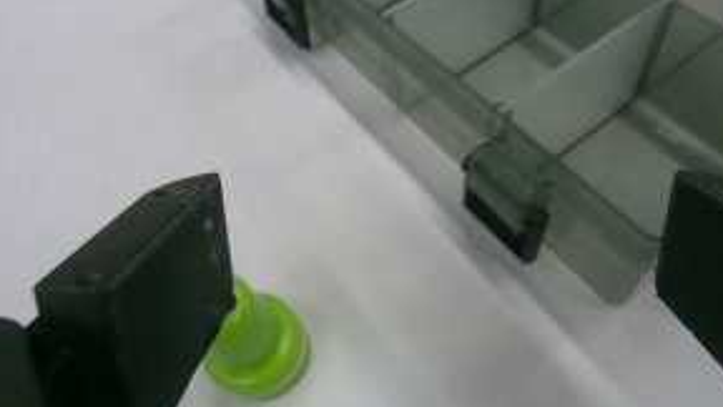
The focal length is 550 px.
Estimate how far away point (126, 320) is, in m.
0.067
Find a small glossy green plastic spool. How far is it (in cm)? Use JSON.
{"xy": [257, 358], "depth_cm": 13.2}
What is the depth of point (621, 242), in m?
0.120
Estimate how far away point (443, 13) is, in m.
0.169
